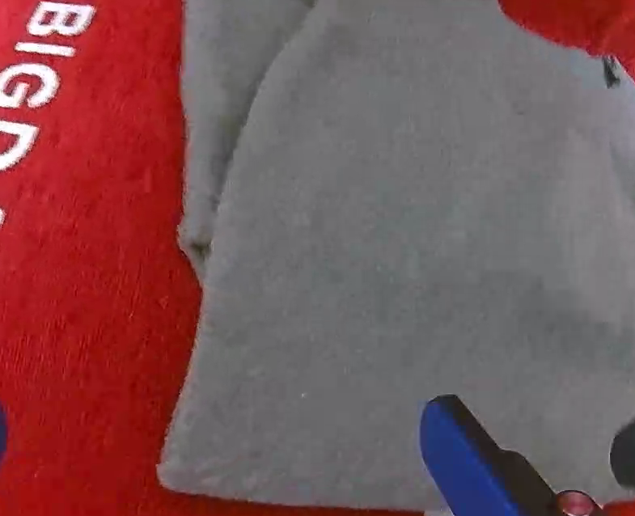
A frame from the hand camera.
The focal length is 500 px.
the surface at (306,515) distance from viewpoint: 6.3 inches
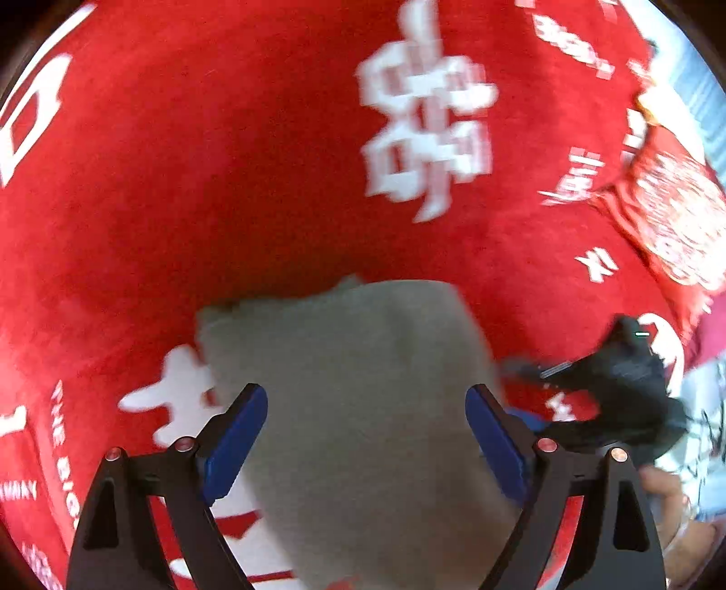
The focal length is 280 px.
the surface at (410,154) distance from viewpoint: 7.8 inches
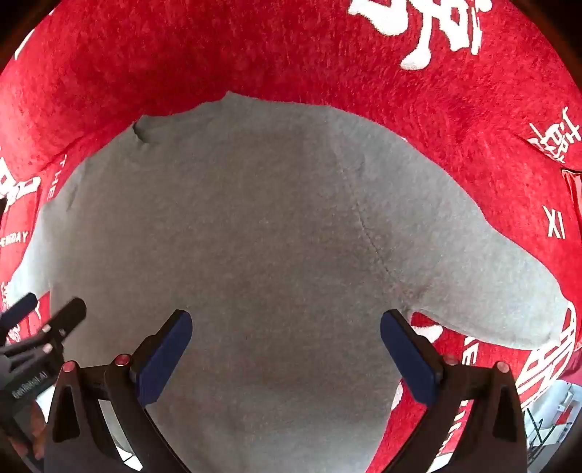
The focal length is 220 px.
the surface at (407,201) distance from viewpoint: 7.2 inches
